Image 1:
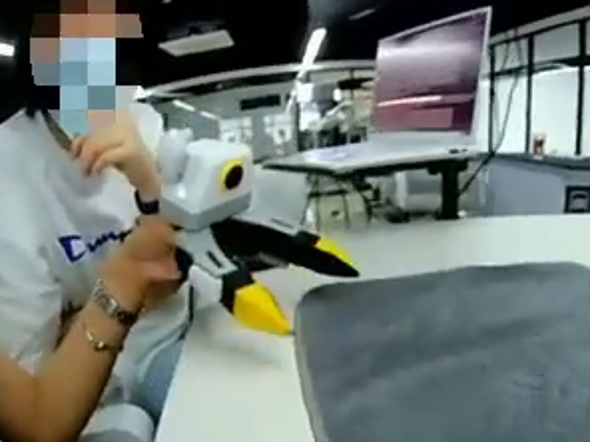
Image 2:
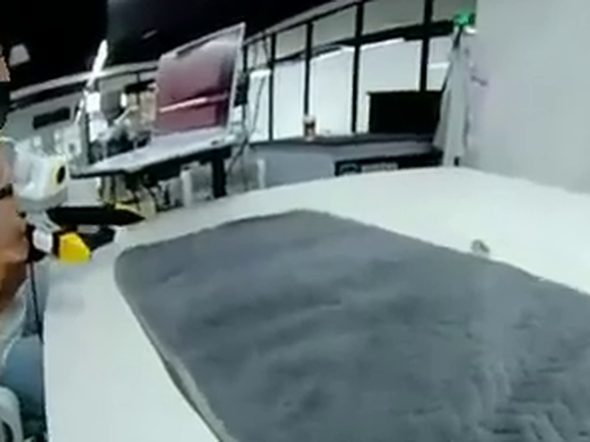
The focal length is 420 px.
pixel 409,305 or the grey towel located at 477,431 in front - the grey towel located at 477,431
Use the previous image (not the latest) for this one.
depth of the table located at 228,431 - 23.3 cm
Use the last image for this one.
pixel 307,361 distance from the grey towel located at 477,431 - 12.5 cm
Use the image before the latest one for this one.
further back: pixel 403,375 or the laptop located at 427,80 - the laptop located at 427,80
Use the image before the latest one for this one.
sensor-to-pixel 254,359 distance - 31.7 cm
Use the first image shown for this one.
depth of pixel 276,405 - 25.2 cm
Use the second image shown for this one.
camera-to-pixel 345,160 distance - 259.5 cm
